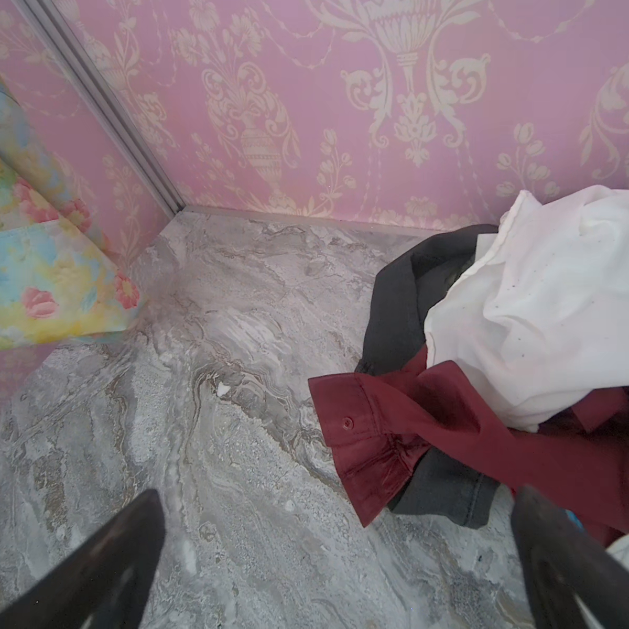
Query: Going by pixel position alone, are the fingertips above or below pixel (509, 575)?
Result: Above.
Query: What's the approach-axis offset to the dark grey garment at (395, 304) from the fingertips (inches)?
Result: About 13.2 inches.
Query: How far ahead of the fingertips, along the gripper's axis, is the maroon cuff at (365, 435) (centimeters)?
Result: About 17.8 centimeters.
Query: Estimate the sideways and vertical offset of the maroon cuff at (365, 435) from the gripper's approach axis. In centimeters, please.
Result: Right by 3.2 centimeters and down by 15.8 centimeters.
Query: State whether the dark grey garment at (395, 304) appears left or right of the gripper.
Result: Right.
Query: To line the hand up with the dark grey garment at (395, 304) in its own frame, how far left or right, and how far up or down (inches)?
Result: Right by 3.2 inches and down by 4.3 inches.
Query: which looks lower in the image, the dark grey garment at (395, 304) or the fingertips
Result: The fingertips.
